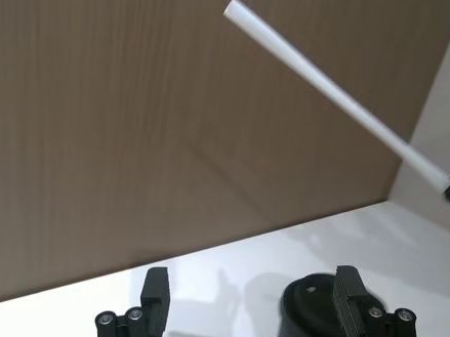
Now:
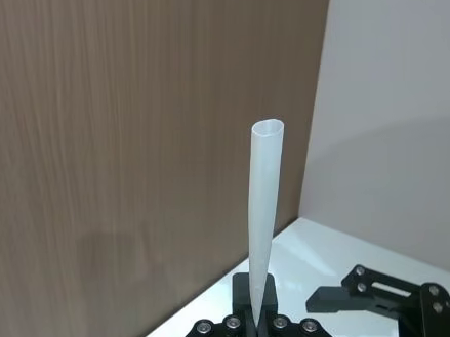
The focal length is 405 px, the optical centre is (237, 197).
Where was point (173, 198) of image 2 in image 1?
[299, 122]
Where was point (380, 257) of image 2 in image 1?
out of view
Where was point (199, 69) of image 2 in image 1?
[349, 15]
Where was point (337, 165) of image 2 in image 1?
[440, 152]
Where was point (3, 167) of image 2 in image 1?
[203, 35]
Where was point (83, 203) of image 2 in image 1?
[239, 91]
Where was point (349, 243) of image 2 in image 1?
[434, 229]
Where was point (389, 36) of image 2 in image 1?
out of view
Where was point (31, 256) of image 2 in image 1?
[195, 117]
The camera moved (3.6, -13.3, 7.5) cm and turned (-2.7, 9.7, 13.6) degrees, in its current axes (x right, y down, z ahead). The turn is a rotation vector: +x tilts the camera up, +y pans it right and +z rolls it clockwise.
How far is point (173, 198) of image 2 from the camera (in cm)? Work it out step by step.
Same point in image 1: (299, 122)
Lens distortion: small
Corrected for the turn = (299, 122) rotated by (2.7, -9.7, -13.6) degrees = (209, 98)
Shift in y = 98 - 198 = -100 px
Pixels from centre = 98 - 197 = -99 px
Depth = (focal length * move down - pixels from centre * move ahead) / shift = (405 * (-13.3) - (-99) * 7.5) / (-100) = (-5386.5 - (-742.5)) / (-100) = -4644 / (-100) = 46.4 cm
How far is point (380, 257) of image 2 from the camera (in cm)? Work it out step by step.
Same point in image 1: out of view, so can't triangulate
Depth by eye: about 70.0 cm
